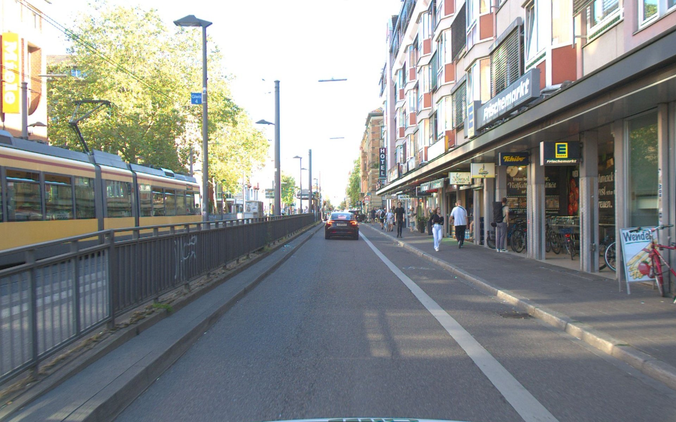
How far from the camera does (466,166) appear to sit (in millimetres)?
23285

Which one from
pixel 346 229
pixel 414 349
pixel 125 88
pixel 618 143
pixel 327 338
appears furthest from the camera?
pixel 125 88

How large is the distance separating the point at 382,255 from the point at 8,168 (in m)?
13.0

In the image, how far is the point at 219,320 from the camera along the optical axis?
755 centimetres

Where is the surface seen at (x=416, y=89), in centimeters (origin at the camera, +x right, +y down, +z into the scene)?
(495, -764, 3863)

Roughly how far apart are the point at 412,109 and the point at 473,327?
112 ft

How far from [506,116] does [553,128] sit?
270 centimetres

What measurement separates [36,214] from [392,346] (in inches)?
472

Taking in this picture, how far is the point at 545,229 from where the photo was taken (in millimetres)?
17657

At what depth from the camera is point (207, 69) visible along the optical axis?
10.5m

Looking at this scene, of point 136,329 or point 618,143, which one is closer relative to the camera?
point 136,329

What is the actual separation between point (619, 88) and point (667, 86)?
1.04 meters

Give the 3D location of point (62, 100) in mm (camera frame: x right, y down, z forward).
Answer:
(-24917, -9118, 50460)

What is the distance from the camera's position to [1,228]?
523 inches

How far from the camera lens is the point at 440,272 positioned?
15.9m

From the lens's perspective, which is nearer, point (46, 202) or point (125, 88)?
point (46, 202)

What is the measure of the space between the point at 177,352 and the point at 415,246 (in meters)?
20.6

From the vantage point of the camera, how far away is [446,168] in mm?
24042

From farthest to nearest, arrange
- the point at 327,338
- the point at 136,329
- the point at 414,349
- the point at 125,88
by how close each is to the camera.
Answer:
the point at 125,88 > the point at 327,338 > the point at 414,349 > the point at 136,329

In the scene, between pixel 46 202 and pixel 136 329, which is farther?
pixel 46 202

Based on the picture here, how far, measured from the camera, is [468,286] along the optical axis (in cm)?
1268

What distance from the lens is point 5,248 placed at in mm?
13432

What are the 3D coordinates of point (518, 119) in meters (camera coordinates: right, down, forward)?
(4.19, -2.01, 13.60)
